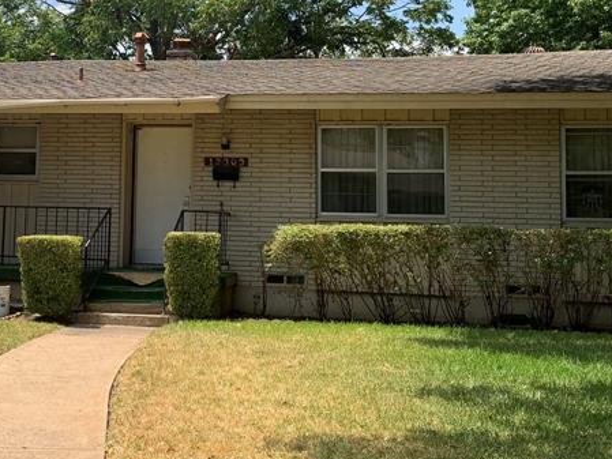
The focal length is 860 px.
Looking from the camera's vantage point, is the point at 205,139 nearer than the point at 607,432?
No

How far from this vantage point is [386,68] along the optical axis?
14.2m

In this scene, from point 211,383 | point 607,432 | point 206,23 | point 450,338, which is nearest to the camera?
point 607,432

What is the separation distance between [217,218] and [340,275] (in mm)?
2291

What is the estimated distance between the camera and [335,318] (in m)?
12.0

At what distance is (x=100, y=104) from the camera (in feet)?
39.0

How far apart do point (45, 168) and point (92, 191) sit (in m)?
0.88

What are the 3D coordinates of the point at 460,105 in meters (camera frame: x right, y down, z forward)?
(2.01, -1.67, 11.73)

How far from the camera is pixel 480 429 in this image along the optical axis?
6.11 m

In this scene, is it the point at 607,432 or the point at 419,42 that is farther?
the point at 419,42

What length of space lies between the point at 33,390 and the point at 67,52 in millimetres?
22492

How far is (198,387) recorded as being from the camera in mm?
7122

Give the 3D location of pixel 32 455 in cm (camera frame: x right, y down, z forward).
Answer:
(-173, 143, 538)

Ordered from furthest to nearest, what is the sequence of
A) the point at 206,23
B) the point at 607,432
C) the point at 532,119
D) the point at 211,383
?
the point at 206,23
the point at 532,119
the point at 211,383
the point at 607,432

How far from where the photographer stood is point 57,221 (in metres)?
13.1

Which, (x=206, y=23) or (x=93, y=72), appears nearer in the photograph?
(x=93, y=72)

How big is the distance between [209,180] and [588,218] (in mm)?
5317

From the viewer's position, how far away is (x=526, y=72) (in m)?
13.1

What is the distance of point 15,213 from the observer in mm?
13205

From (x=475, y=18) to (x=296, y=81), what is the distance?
13.5 meters

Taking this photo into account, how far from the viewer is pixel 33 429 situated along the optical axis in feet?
19.4

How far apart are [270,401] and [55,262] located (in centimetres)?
490

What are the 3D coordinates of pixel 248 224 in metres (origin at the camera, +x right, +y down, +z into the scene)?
(-0.87, -0.09, 12.86)
